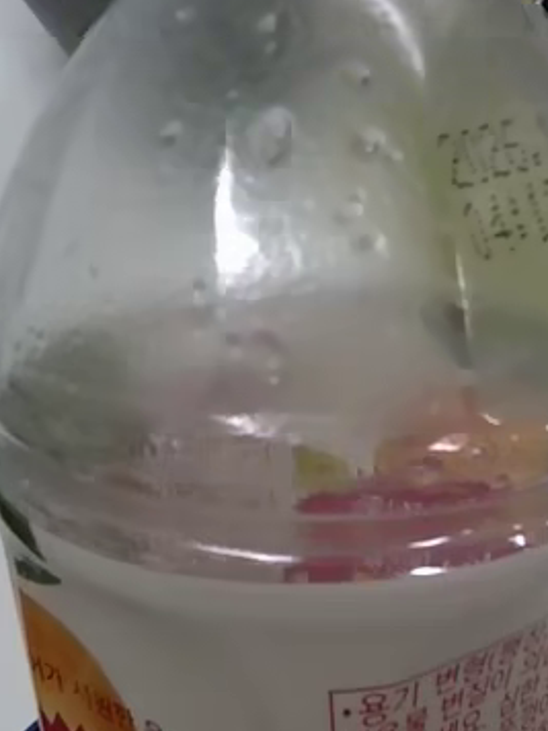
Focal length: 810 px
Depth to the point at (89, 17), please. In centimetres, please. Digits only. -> 43.8
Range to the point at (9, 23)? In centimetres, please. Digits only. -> 57.5
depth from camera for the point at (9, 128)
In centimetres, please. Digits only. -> 53.5
